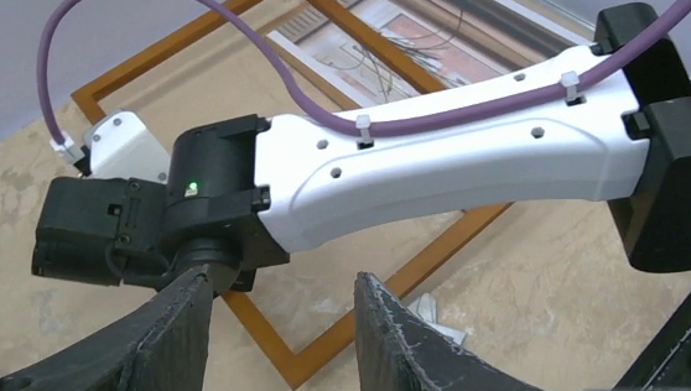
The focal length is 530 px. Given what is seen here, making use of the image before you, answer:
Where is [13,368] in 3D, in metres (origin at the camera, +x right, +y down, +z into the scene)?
(-0.334, 0.174, 0.510)

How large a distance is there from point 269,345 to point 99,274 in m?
0.237

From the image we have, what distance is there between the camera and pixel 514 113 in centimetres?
25.4

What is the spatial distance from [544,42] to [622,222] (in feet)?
1.680

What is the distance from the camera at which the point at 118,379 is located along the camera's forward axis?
0.074 m

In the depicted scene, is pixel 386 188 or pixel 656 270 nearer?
pixel 386 188

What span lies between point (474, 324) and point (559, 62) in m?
0.331

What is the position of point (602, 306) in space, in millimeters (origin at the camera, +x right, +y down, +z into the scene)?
(254, 110, 542)

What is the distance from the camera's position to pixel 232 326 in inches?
20.97

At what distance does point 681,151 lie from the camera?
22.1 centimetres

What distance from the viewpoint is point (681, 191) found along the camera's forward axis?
238 mm

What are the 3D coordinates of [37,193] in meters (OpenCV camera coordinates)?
(-0.375, -0.002, 0.622)

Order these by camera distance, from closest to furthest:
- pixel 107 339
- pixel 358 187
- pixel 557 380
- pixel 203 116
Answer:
pixel 107 339 < pixel 358 187 < pixel 557 380 < pixel 203 116

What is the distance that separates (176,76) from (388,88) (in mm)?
292

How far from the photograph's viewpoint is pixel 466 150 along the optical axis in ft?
0.820

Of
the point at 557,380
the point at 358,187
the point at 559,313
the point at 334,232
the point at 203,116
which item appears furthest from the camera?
the point at 203,116

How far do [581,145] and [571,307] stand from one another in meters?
0.351

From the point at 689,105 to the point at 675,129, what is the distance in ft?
0.046

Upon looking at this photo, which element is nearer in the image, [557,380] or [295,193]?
[295,193]

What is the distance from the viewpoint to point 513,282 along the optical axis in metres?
0.555

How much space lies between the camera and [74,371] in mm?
74

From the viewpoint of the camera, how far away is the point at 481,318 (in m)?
0.536

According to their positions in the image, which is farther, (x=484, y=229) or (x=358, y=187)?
(x=484, y=229)
